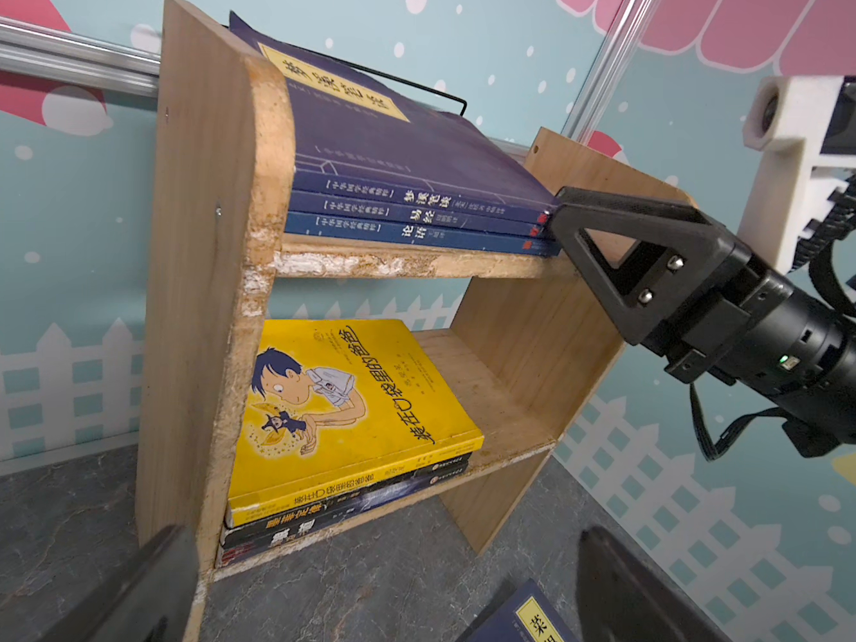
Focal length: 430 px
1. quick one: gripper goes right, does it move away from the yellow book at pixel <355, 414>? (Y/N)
Y
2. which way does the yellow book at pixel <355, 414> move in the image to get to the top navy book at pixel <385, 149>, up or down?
Up
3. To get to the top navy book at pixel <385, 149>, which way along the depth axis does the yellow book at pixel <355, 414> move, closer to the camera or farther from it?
Closer
